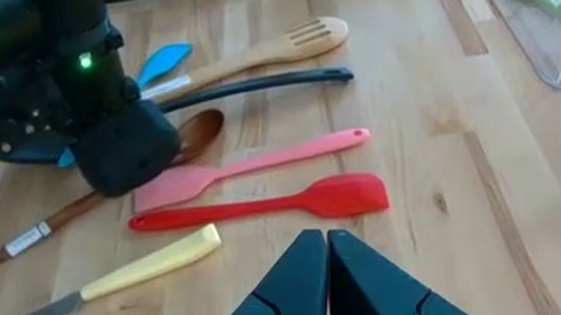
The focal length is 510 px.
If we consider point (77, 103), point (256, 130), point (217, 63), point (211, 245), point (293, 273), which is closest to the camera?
point (293, 273)

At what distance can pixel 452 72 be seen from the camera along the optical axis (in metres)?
0.484

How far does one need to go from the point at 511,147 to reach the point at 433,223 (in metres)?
0.102

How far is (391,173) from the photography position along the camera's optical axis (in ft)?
1.365

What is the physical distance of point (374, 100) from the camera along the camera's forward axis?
0.473 meters

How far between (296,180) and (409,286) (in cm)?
34.5

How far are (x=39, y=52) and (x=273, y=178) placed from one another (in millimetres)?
200

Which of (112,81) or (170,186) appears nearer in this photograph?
(112,81)

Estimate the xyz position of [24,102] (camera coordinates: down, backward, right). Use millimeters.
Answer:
(-35, -324, -163)

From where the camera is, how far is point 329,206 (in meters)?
0.398

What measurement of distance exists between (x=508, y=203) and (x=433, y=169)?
2.46 inches

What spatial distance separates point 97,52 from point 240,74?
0.209 m

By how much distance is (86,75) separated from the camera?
0.332 m

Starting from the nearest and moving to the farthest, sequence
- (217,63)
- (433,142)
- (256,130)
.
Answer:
1. (433,142)
2. (256,130)
3. (217,63)

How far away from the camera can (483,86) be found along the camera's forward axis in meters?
0.466

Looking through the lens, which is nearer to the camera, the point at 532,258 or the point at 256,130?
the point at 532,258

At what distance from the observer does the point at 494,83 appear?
1.531ft

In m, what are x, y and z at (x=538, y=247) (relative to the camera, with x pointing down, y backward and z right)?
(0.064, -0.356, 0.183)

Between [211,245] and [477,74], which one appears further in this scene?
[477,74]

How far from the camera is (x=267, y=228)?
1.307 ft

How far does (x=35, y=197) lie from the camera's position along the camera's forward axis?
0.452 meters

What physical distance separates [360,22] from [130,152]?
323 millimetres

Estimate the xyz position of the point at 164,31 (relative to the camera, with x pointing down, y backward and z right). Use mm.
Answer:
(-146, -596, -135)
